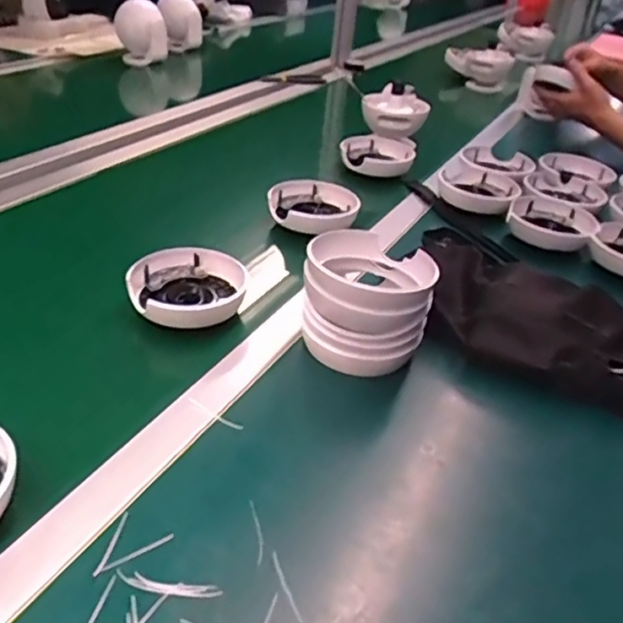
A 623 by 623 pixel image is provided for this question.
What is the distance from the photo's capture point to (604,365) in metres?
0.579

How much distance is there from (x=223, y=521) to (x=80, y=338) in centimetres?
99.2

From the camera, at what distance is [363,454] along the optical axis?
50.3 centimetres

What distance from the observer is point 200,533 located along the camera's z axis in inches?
16.72

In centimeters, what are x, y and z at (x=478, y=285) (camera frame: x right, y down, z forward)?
(16.7, -2.6, 62.9)

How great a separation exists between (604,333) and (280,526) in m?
0.361

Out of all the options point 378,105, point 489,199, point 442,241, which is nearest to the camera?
point 442,241

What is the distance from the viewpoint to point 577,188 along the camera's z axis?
997mm

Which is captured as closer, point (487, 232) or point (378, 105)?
point (487, 232)

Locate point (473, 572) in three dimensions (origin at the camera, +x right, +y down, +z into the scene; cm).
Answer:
(10.7, 17.4, 41.8)

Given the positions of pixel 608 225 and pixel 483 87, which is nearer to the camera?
pixel 608 225

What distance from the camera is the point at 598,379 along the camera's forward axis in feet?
1.877

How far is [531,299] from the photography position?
60.8cm

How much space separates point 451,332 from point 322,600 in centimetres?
29.5

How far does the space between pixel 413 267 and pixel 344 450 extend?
0.194 meters

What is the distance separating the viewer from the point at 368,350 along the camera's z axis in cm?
56.1

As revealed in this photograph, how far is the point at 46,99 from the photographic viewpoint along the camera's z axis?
6.061 ft

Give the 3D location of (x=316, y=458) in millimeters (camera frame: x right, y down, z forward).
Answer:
(4, 115, 491)

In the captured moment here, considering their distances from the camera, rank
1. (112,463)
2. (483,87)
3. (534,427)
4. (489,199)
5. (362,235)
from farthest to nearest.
(483,87)
(489,199)
(362,235)
(534,427)
(112,463)

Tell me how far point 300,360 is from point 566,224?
0.488m

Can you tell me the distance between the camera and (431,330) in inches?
24.51

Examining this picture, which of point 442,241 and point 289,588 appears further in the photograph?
point 442,241

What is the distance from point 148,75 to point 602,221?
1.136 m
